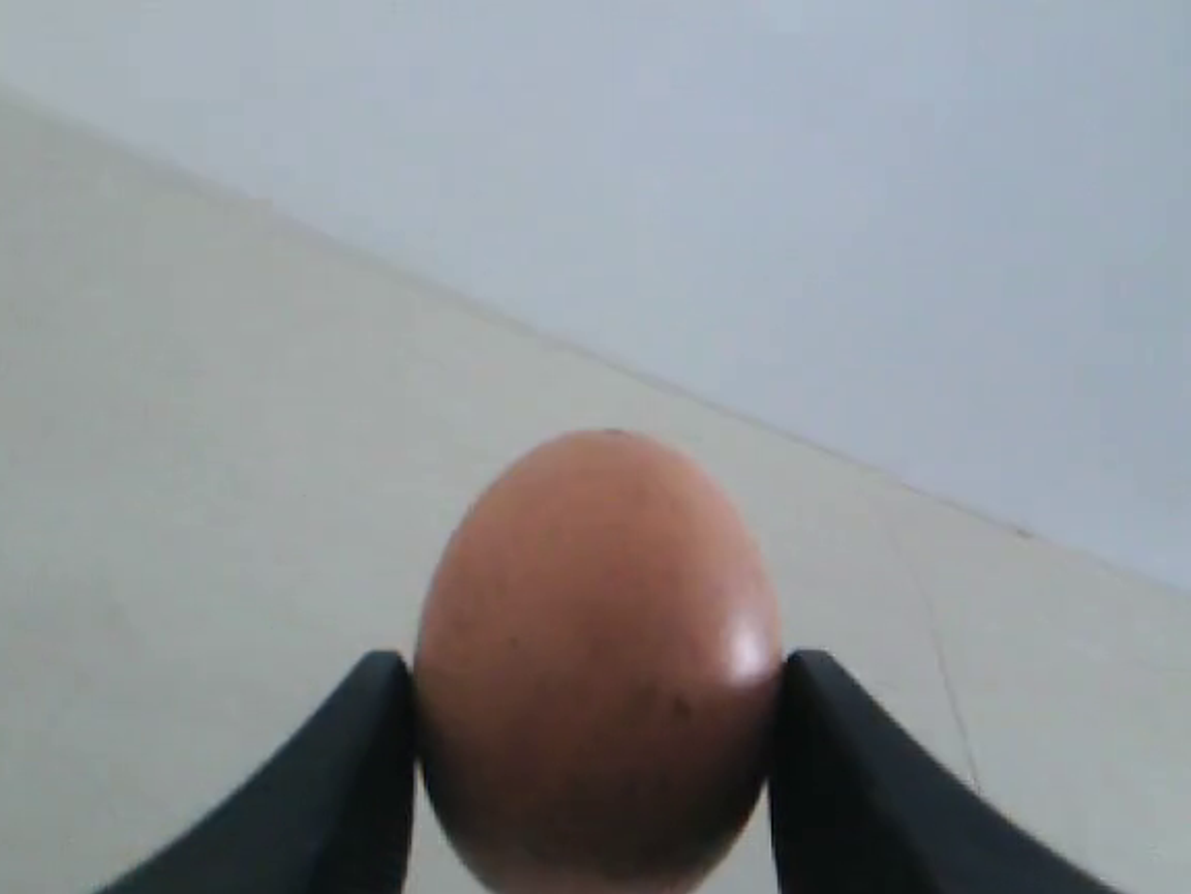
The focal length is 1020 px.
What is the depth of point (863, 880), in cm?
9.1
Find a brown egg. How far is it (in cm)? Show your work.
Position in the image: (600, 652)
Edge pixels: (418, 651), (772, 708)
Apparent size = √((772 − 418)² + (708 − 651)²) = 359 px
Physical size ≈ 3.8 cm
Depth = focal length × physical size ÷ apparent size = 1020 × 3.8 ÷ 359 = 10.8 cm
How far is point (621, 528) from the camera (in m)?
0.110
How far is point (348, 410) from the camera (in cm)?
47.4
